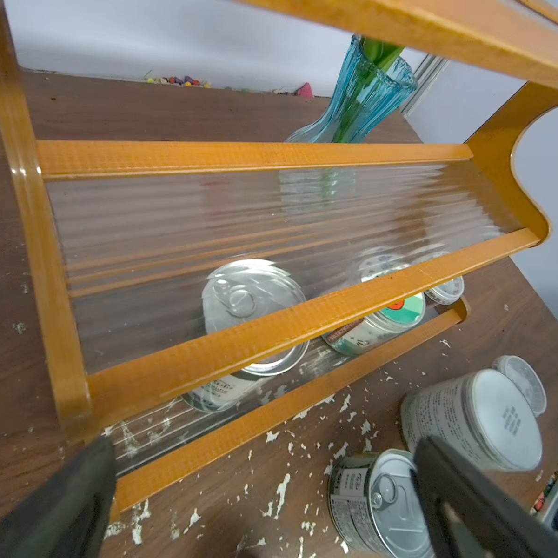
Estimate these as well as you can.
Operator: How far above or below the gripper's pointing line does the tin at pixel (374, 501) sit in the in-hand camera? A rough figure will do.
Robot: 0.18 m down
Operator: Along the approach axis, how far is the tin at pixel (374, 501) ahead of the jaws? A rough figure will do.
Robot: 0.09 m
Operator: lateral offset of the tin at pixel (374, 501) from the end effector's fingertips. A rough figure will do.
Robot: 0.09 m right
